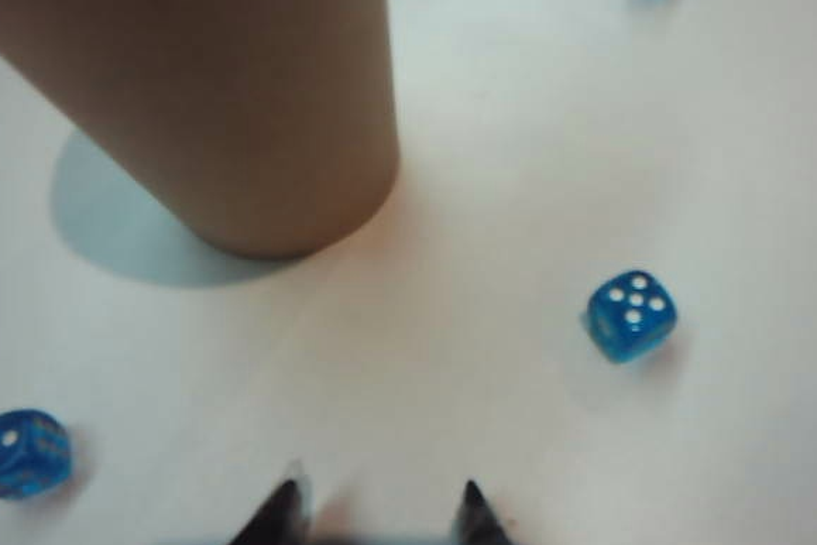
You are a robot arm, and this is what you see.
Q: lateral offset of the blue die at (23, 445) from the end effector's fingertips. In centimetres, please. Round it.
left: 6
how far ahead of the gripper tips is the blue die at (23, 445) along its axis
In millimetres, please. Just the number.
13
